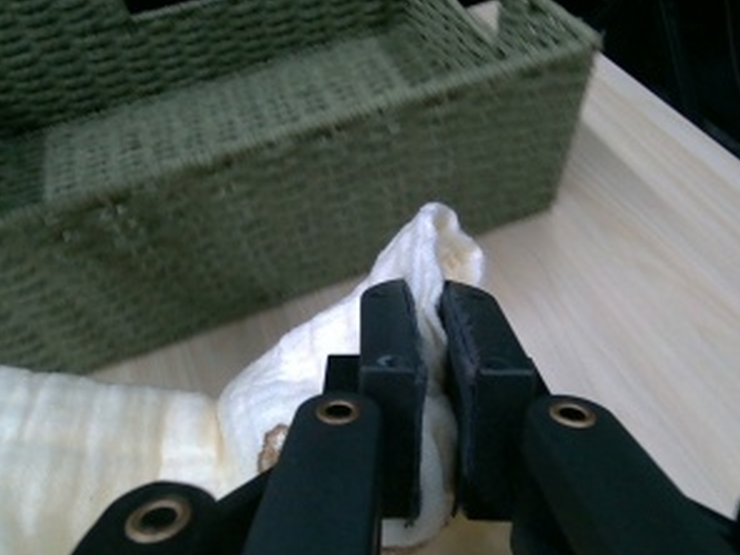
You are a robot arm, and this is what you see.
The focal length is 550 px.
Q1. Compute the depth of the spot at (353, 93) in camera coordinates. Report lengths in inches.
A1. 17.8 inches

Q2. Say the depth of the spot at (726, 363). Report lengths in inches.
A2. 11.1 inches

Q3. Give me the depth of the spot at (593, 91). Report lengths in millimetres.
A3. 429 millimetres

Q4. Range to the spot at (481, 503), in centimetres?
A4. 7.8 centimetres

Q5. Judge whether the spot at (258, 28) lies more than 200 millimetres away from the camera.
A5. Yes

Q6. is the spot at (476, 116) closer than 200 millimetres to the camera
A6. No

